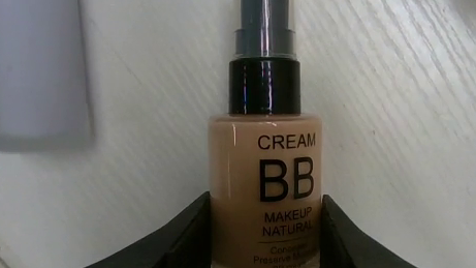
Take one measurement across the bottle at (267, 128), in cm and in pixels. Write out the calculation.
Physical span: about 3.4 cm
Edge pixels: (209, 128), (320, 128)
Apparent span = 320 - 209 = 111 px
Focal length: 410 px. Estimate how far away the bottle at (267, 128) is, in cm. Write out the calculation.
Distance = focal length * physical span / apparent span = 410 * 3.4 / 111 = 12.6 cm
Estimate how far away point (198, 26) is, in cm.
14.7
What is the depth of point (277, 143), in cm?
11.7
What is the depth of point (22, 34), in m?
0.124
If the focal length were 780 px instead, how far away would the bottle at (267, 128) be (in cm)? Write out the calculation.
Distance = focal length * physical span / apparent span = 780 * 3.4 / 111 = 23.9 cm
